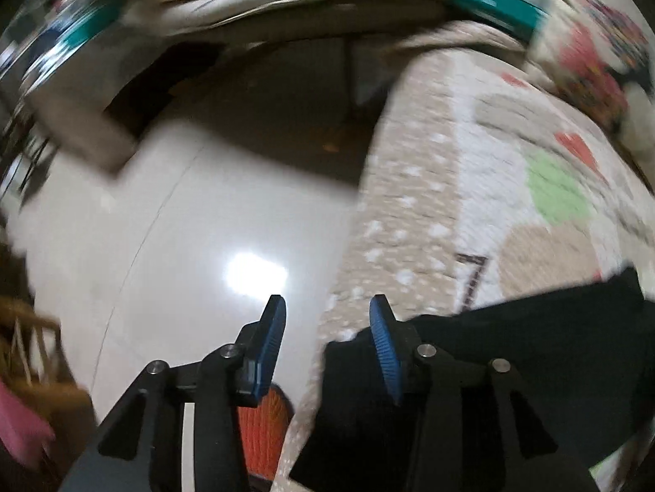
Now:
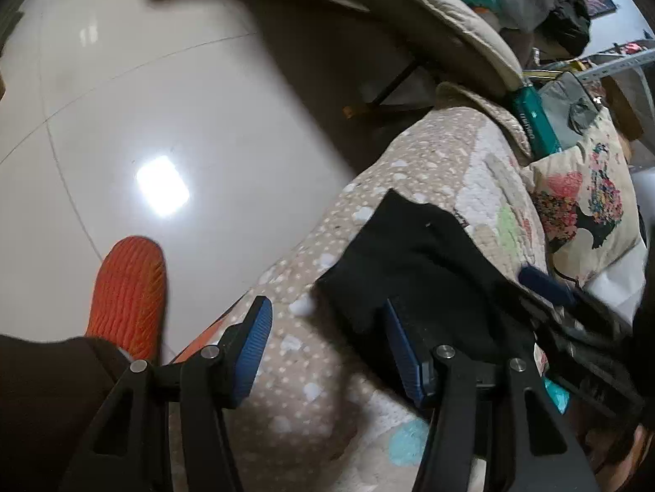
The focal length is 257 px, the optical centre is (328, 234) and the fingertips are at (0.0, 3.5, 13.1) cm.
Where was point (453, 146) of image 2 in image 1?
[423, 141]
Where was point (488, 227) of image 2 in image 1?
[525, 225]
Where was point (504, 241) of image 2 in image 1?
[560, 211]
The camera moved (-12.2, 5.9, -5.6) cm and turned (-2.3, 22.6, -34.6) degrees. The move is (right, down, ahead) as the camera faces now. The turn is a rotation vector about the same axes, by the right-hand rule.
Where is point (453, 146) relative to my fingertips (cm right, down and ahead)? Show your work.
Same point in image 1: (423, 141)
Lens distortion: too large to triangulate
Depth ~ 28.8 cm
Right of the camera ~ 16.0 cm
Down from the camera ~ -11.2 cm
From the fingertips = (right, down, depth) - fingertips = (16.0, -11.2, 28.8) - (0.0, 3.5, 13.1) = (16.0, -14.7, 15.7) cm
Between the fingers? no
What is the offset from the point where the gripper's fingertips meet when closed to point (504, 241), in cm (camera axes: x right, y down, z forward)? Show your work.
Same point in image 1: (560, 211)
Lens distortion: significant, but it mostly cancels in the depth
Without the rotation = (560, 211) rotated by (2.3, -22.6, 34.6) degrees = (405, 288)
Shift in x = 405 - 504 = -99 px
Pixels from centre = 405 - 328 = 77 px
Depth = (focal length * move right - pixels from centre * move ahead) / shift = (257 * (-12.2) - 77 * (-5.6)) / (-99) = (-3135.4 - (-431.2)) / (-99) = -2704.2 / (-99) = 27.3 cm
Right of the camera ~ 22.7 cm
Down from the camera ~ 1.0 cm
From the fingertips = (right, down, depth) - fingertips = (22.7, 1.0, 27.3) - (0.0, 3.5, 13.1) = (22.7, -2.5, 14.2) cm
Between the fingers? no
